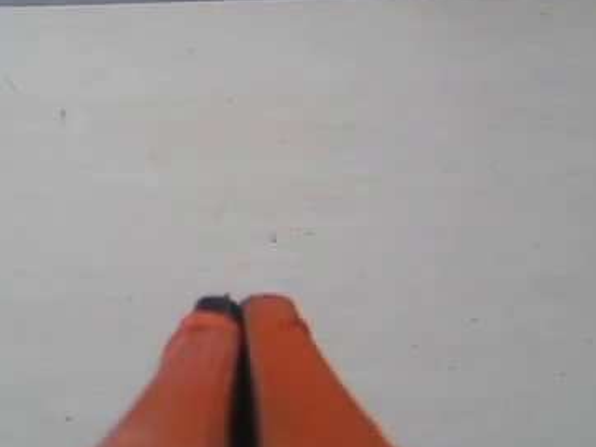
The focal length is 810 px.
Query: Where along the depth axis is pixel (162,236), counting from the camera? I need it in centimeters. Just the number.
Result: 42
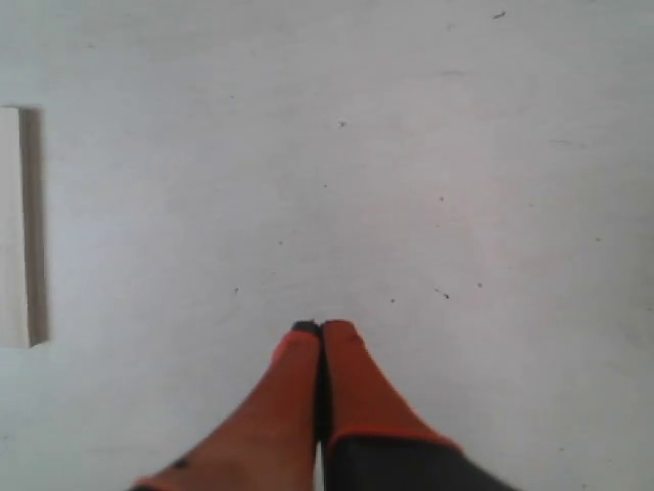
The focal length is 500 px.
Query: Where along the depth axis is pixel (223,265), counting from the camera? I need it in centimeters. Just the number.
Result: 23
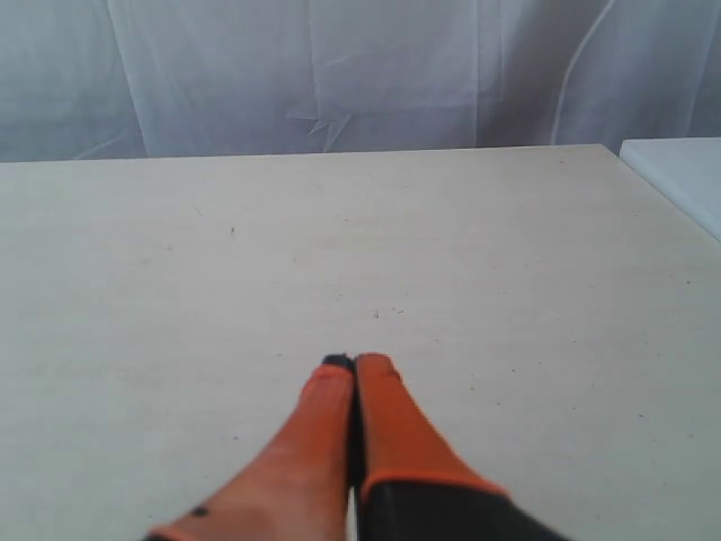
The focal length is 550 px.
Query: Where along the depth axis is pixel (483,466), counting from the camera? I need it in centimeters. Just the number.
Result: 31
